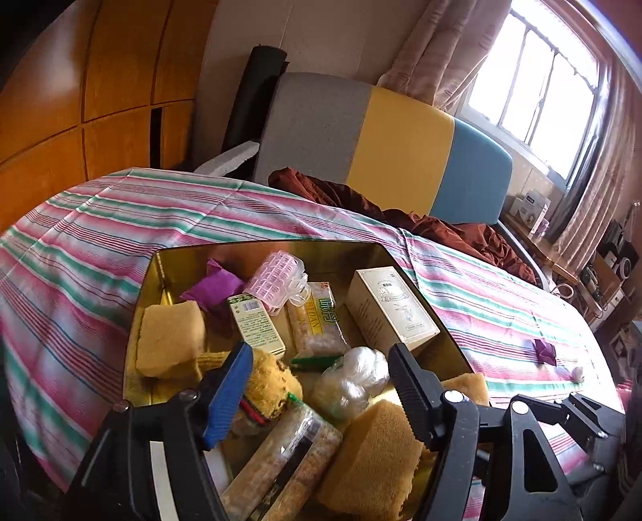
The distance from the camera to the spot at pixel (433, 411) is 6.7 cm.
The distance from the camera to the spot at pixel (356, 469) is 11.0 cm.
The distance from the camera to the spot at pixel (222, 97) is 93.3 cm.
The distance from the camera to the spot at pixel (181, 349) is 16.4 cm.
The distance from the camera to the spot at pixel (260, 321) is 20.7 cm.
The distance from the camera to the spot at pixel (201, 405) is 6.8 cm.
The real-world distance between the spot at pixel (260, 321) and the spot at pixel (356, 469) is approximately 14.2 cm.
The depth of the spot at pixel (157, 369) is 14.9 cm.
